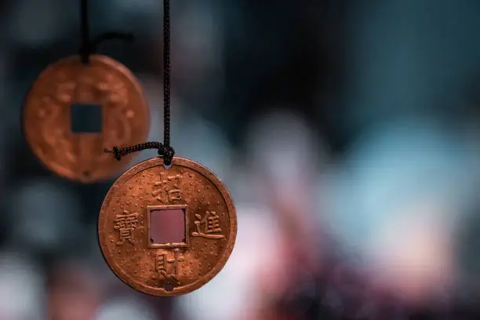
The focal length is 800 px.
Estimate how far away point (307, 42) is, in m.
0.212
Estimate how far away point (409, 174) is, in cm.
21.4
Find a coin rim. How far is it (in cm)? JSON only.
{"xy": [212, 271], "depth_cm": 15.8}
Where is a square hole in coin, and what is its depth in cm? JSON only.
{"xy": [168, 227], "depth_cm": 20.4}
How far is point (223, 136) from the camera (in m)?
0.210
